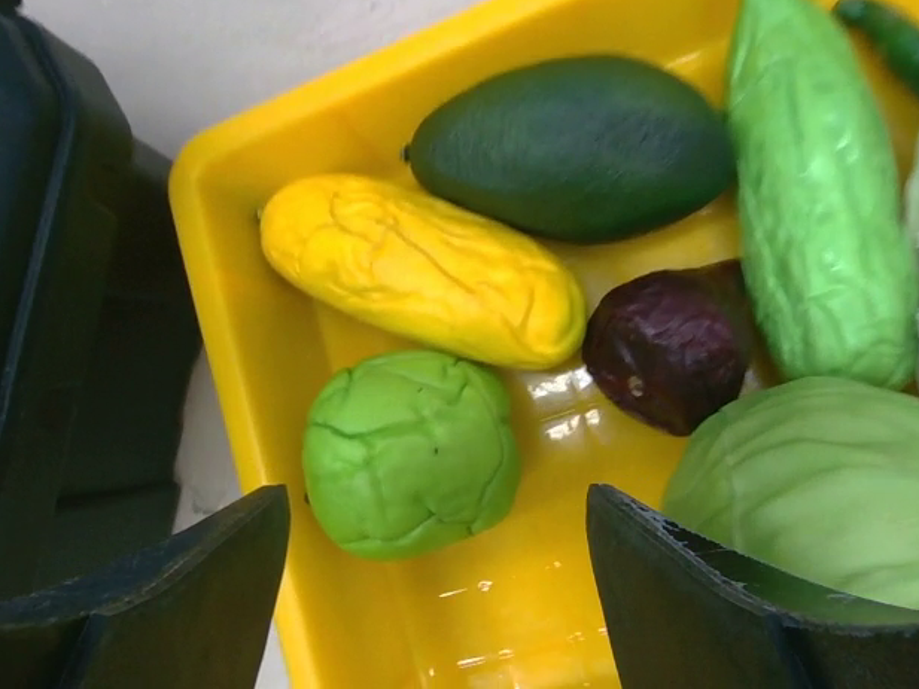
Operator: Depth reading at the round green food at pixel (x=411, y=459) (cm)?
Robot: 18.3 cm.
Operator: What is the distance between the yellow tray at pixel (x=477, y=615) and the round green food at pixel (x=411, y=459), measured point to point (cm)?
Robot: That's roughly 8.8 cm.
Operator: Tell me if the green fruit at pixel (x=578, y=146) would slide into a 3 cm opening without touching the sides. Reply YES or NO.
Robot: NO.
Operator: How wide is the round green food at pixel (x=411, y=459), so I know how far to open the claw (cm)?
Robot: roughly 6.3 cm
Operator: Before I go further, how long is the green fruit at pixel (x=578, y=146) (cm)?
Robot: 9.1 cm.
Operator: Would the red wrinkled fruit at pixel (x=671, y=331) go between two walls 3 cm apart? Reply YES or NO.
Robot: NO.
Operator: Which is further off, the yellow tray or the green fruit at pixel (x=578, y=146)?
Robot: My answer is the yellow tray.
